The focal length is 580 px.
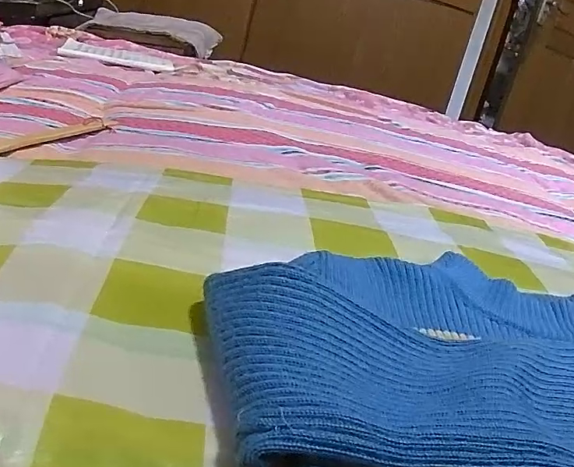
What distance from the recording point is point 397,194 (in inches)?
20.49

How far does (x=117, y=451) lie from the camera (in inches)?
6.70

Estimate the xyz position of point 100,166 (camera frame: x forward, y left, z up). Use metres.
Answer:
(0.446, 0.148, 0.057)

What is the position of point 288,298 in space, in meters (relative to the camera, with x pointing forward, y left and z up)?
(0.240, -0.001, -0.027)

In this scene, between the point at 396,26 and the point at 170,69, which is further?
the point at 396,26

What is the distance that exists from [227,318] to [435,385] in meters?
0.09

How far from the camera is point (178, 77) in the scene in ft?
2.92

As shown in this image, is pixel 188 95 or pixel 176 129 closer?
pixel 176 129

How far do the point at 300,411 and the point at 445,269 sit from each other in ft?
0.60

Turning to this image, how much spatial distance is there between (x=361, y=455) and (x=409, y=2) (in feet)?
7.06

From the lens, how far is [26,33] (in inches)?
39.81

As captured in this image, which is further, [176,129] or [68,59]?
[68,59]

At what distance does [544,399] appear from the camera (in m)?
0.21

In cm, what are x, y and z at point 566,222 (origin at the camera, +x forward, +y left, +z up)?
(61.9, -32.1, 2.2)

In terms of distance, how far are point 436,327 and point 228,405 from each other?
12.4 cm

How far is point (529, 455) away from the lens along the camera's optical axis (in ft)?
0.58

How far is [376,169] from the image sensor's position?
1.997 feet

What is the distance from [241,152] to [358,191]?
0.13 meters

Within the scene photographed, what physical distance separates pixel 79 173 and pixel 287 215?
160 mm

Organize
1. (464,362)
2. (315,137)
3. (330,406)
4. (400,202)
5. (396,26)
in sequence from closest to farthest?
1. (330,406)
2. (464,362)
3. (400,202)
4. (315,137)
5. (396,26)

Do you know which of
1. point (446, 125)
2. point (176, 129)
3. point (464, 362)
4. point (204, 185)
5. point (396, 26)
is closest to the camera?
point (464, 362)

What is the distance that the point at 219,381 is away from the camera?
0.711 feet

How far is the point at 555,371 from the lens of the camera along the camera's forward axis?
22.9 cm
